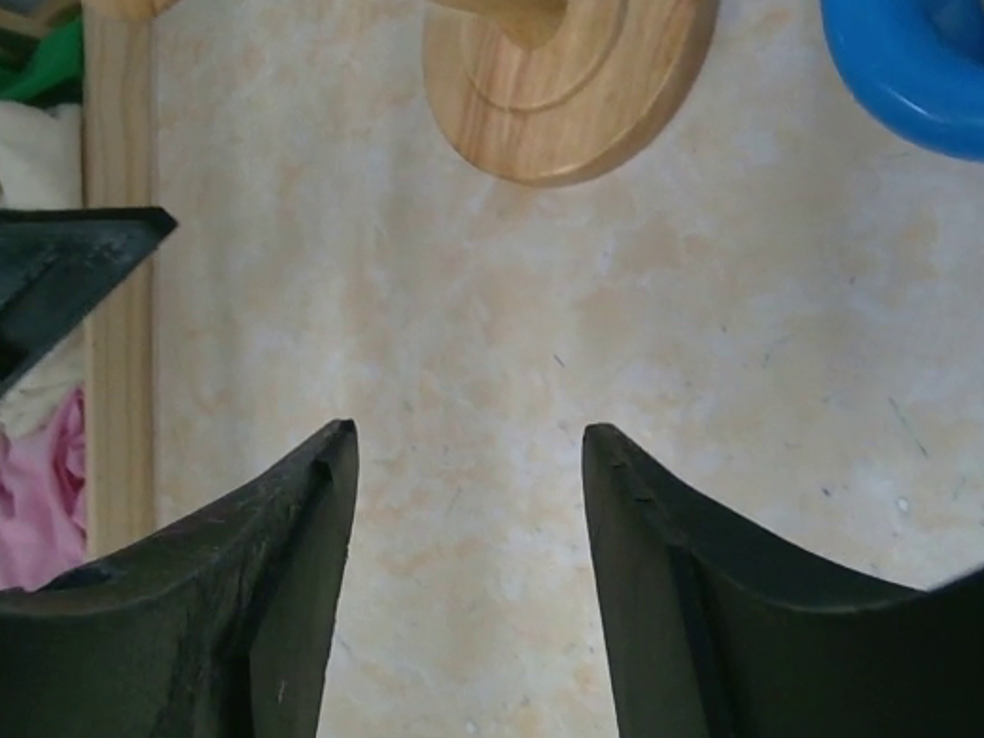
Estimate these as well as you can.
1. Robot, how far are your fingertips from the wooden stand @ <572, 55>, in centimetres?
22.9
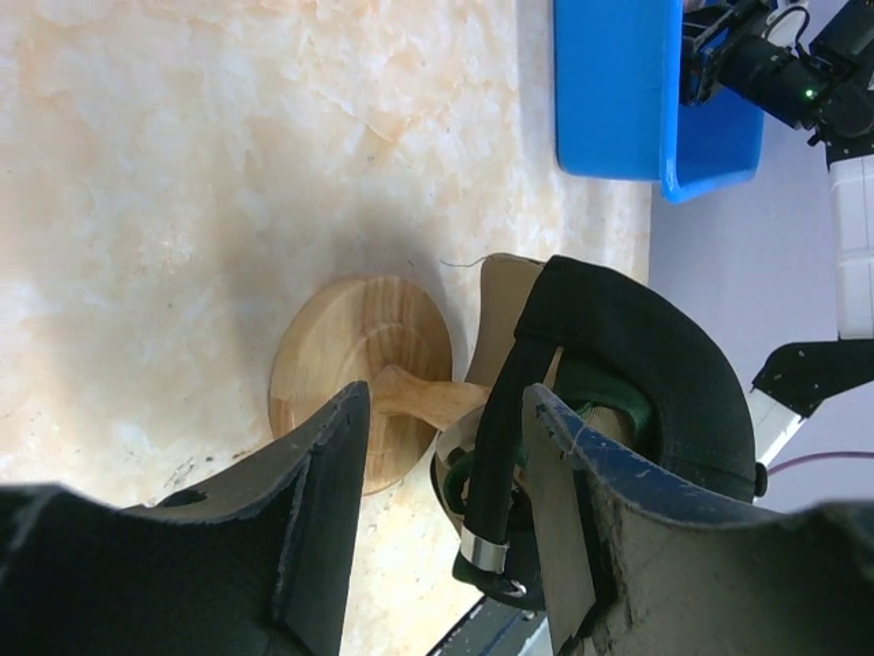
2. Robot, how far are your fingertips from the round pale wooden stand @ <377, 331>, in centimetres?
21.1
